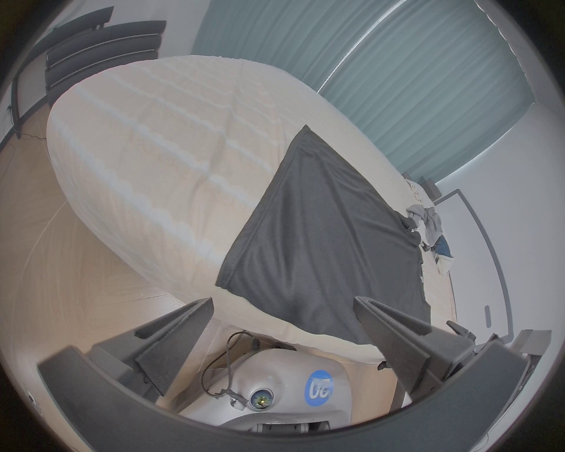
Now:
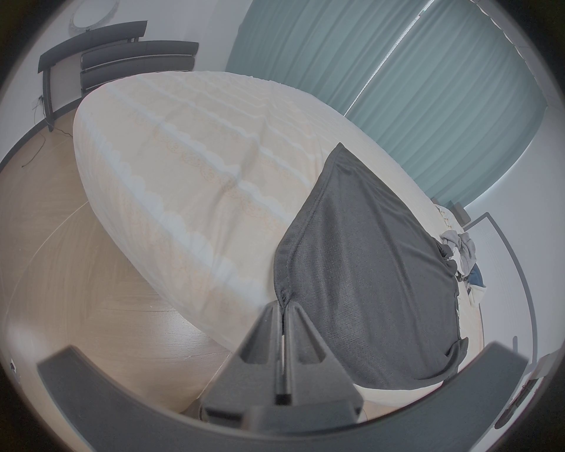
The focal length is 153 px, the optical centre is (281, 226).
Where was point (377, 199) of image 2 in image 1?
[338, 178]
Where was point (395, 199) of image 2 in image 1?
[357, 177]
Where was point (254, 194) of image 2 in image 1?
[223, 185]
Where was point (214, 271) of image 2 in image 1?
[197, 249]
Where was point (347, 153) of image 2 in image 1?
[311, 135]
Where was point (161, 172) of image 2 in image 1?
[143, 174]
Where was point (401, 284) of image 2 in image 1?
[355, 252]
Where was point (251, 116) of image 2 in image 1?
[218, 106]
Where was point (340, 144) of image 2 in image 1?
[305, 126]
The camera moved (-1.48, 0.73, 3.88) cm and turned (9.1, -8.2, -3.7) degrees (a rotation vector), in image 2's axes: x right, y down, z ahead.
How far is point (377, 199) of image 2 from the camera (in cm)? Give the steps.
In image 1: (338, 178)
Lens distortion: too large to triangulate
Depth by eye ≈ 27.1 cm
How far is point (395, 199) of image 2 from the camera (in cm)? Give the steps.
In image 1: (357, 177)
Lens distortion: too large to triangulate
Depth by eye ≈ 30.9 cm
